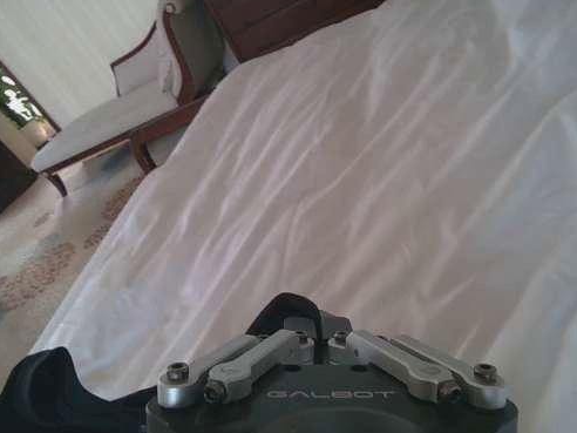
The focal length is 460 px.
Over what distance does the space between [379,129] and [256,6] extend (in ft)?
7.790

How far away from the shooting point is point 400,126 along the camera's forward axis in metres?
0.783

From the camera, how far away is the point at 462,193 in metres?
0.583

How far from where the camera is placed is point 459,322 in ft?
1.519

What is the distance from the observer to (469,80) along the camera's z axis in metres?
0.783

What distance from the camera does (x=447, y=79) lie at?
82.7 centimetres

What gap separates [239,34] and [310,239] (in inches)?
104.19

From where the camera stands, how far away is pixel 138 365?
660 millimetres

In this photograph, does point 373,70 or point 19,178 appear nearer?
point 373,70

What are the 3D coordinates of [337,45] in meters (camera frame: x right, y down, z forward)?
(0.134, -0.470, 1.261)

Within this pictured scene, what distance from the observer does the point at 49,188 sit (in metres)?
4.238

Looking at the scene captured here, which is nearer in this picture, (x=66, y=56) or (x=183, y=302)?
(x=183, y=302)

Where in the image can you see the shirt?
(41,405)

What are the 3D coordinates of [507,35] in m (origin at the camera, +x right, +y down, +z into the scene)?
(0.401, -0.332, 0.835)

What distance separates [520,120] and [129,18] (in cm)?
354.4

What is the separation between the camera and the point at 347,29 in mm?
1350

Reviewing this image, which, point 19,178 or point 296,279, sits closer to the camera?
point 296,279

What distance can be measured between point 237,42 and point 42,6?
172.7 centimetres
